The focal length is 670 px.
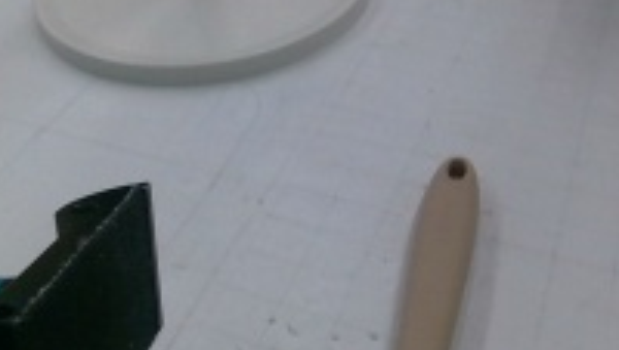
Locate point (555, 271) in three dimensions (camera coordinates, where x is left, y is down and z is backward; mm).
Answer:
(-98, 38, -262)

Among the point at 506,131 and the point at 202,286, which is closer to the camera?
the point at 202,286

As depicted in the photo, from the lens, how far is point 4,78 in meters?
0.378

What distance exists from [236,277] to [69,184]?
99 millimetres

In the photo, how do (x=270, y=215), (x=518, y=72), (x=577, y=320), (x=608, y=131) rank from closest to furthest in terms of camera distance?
(x=577, y=320), (x=270, y=215), (x=608, y=131), (x=518, y=72)

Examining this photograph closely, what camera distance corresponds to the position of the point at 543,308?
0.250m

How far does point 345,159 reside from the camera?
31.4 cm

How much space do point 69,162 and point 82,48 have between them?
81 mm

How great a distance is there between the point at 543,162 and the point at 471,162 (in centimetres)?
3.3

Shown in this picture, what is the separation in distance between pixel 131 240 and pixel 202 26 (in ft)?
0.988

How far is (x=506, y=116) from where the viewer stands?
1.083 feet

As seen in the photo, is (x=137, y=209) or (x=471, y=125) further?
(x=471, y=125)

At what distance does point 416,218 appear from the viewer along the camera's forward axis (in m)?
0.274

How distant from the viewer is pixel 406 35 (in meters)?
0.384

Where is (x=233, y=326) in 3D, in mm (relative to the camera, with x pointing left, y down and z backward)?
(28, 57, -254)

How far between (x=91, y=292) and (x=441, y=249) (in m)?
0.188

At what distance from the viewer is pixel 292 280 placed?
0.267 metres

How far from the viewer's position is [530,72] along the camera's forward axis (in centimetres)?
35.3

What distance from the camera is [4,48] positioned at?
1.311 ft

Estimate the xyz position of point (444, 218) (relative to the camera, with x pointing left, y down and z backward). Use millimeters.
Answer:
(-54, 17, -266)

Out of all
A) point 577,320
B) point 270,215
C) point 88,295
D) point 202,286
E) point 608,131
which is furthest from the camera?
point 608,131

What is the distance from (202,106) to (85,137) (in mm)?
60
